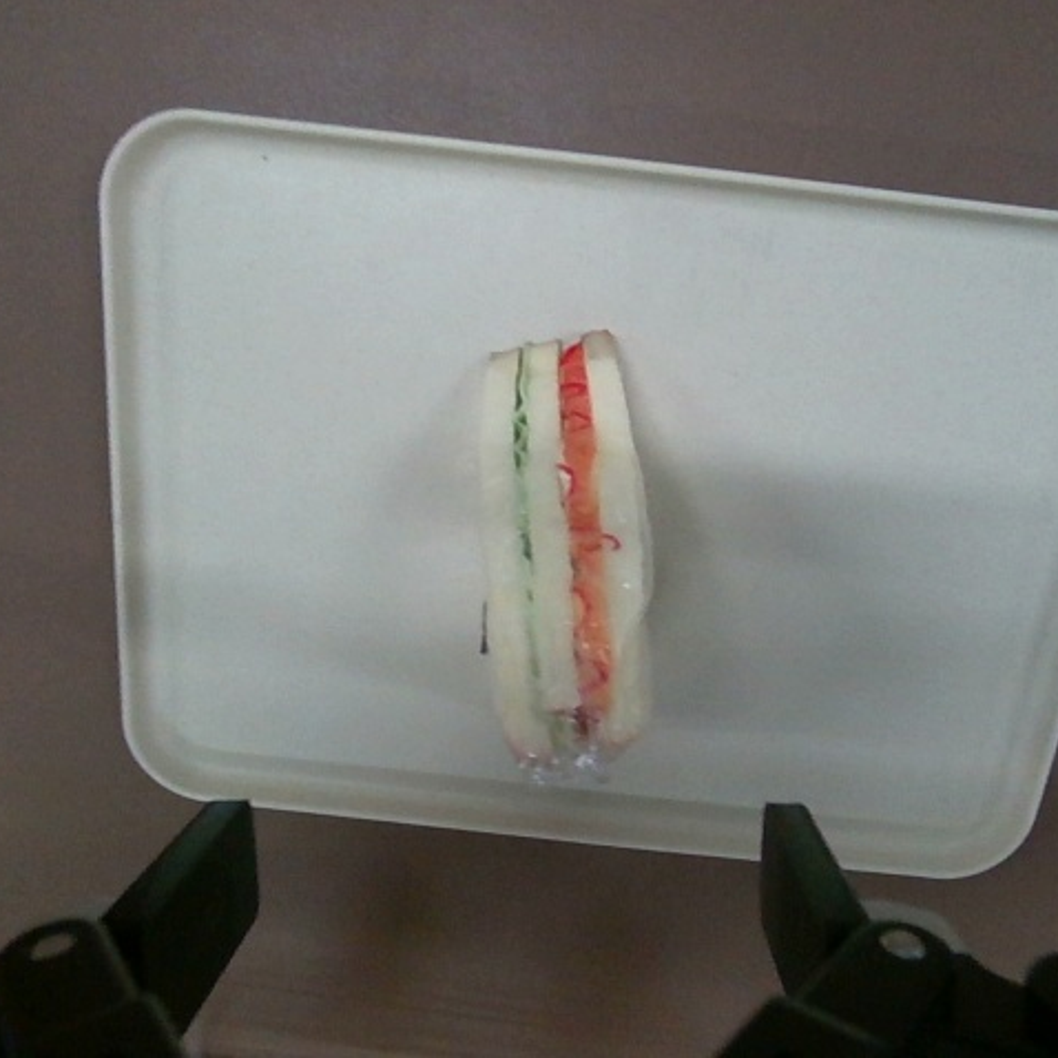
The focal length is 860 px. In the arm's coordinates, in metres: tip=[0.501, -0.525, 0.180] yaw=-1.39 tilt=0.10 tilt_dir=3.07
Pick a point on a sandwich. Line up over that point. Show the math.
Sandwich: at (567, 556)
Where the gripper would land: (545, 622)
Offset right in the image ~ 0.006 m
Offset up in the image ~ 0.018 m
Image right, in the arm's axes = (cos(yaw), sin(yaw)) = (cos(-1.39), sin(-1.39)) = (0.180, -0.984)
Image up, in the arm's axes = (-sin(yaw), cos(yaw)) = (0.984, 0.180)
Move = offset right * image right + offset up * image up = 0.006 * (0.180, -0.984) + 0.018 * (0.984, 0.180) = (0.019, -0.003) m
New position = tip + move = (0.501, -0.525) + (0.019, -0.003) = (0.520, -0.528) m
Length of the move = sqrt(0.019**2 + (-0.003)**2) = 0.019 m
Lined up already (within 0.02 m)? 0.019 < 0.02, so yes
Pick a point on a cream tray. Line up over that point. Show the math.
Cream tray: at (906, 439)
Where the gripper would land: (545, 622)
Offset right in the image ~ 0.131 m
Offset up in the image ~ 0.045 m
Image right, in the arm's axes = (cos(yaw), sin(yaw)) = (cos(-1.39), sin(-1.39)) = (0.180, -0.984)
Image up, in the arm's axes = (-sin(yaw), cos(yaw)) = (0.984, 0.180)
Move = offset right * image right + offset up * image up = 0.131 * (0.180, -0.984) + 0.045 * (0.984, 0.180) = (0.068, -0.121) m
New position = tip + move = (0.501, -0.525) + (0.068, -0.121) = (0.569, -0.646) m
Length of the move = sqrt(0.068**2 + (-0.121)**2) = 0.139 m
Lined up already (within 0.02 m)? 0.139 >= 0.02, so no
